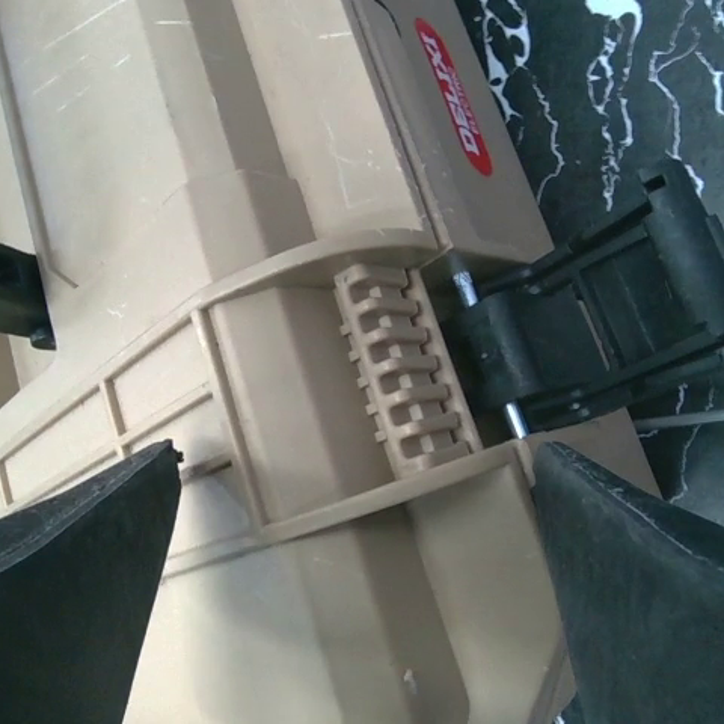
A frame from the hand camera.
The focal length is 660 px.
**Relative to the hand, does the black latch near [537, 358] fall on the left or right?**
Right.

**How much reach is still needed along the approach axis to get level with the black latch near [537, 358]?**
2.1 cm.

